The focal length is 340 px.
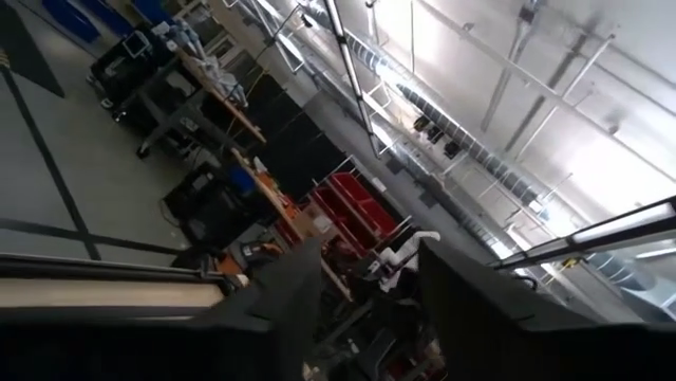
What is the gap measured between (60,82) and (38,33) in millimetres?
854

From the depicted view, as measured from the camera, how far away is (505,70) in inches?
121.13

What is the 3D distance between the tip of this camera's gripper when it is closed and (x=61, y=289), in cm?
51.2

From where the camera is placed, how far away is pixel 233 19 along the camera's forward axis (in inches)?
168.26

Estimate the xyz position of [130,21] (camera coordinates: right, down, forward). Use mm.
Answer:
(-2813, -2299, 4532)

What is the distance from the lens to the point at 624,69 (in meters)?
2.264

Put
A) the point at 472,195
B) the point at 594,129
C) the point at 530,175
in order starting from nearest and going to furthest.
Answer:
the point at 594,129 → the point at 530,175 → the point at 472,195

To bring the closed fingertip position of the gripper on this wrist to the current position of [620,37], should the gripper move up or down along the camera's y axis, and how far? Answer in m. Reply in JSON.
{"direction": "up", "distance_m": 1.003}

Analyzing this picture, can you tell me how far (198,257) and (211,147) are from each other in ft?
6.470

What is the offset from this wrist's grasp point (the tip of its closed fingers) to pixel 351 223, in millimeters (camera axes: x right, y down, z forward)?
(126, 358, 4161)

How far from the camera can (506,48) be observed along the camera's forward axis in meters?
2.923

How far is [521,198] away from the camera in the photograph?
3913 mm

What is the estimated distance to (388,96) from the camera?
4852mm

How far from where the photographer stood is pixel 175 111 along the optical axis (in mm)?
3362

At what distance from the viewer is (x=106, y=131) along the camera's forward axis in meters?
3.001

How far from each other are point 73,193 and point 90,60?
283.0 cm

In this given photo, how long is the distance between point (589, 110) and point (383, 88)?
2.692 meters

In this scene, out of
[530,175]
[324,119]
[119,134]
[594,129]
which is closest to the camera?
[594,129]

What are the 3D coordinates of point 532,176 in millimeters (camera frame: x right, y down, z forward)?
(2100, -188, 3704)

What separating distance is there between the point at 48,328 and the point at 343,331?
10.990 ft

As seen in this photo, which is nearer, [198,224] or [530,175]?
[198,224]

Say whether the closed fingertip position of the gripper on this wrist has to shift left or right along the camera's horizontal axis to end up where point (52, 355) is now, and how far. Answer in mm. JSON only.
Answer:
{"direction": "left", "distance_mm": 40}

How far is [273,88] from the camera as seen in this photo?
460.5 cm

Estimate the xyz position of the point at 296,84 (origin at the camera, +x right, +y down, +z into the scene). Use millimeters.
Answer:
(-650, -1613, 5050)

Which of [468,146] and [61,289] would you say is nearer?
[61,289]

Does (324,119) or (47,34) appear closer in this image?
(47,34)

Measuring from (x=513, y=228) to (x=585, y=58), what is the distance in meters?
2.406
